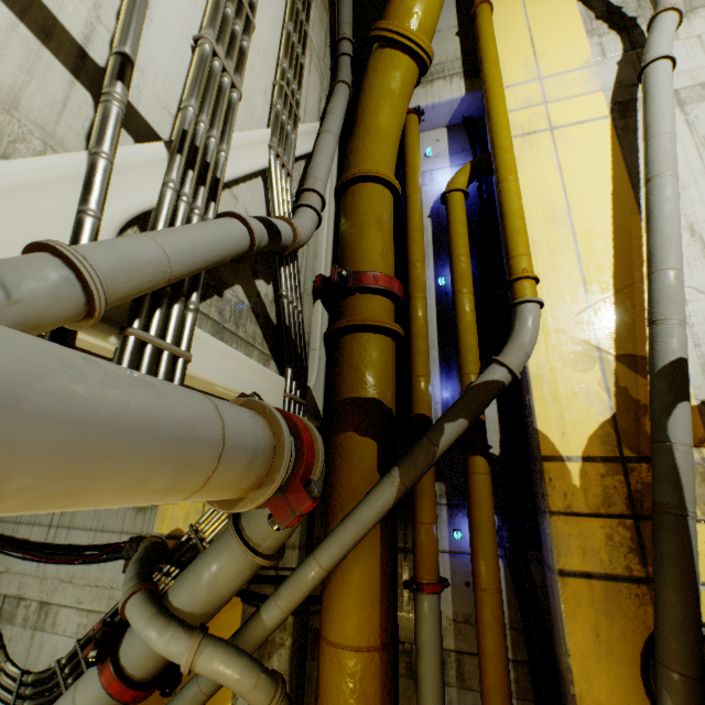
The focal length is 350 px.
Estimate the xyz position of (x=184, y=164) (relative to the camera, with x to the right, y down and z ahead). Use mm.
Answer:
(-996, -1113, 2090)

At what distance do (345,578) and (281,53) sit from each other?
5.25 m

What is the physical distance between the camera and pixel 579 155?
4.27 m

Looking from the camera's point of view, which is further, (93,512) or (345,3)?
(345,3)

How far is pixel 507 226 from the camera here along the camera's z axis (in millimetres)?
3807

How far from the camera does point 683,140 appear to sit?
13.0 ft

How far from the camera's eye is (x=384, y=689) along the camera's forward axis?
9.82ft

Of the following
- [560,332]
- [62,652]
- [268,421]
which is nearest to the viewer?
[268,421]

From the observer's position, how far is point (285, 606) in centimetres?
317

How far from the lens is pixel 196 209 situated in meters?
2.17

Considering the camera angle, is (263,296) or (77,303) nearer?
(77,303)

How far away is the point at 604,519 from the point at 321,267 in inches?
152

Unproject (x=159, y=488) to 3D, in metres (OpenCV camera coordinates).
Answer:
(-0.72, 0.50, 1.30)

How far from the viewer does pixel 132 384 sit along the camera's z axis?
1202mm

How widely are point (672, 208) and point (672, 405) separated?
1.84 m

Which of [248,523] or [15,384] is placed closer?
[15,384]

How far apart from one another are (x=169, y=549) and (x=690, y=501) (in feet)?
16.1

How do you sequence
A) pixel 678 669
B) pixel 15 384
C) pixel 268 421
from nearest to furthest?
pixel 15 384, pixel 268 421, pixel 678 669

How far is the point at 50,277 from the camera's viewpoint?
1.13 metres

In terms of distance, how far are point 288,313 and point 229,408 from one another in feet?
5.47

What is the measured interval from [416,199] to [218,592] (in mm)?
4952

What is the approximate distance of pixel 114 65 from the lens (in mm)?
1701

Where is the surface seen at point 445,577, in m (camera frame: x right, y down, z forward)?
(0.92, 2.23, 3.48)
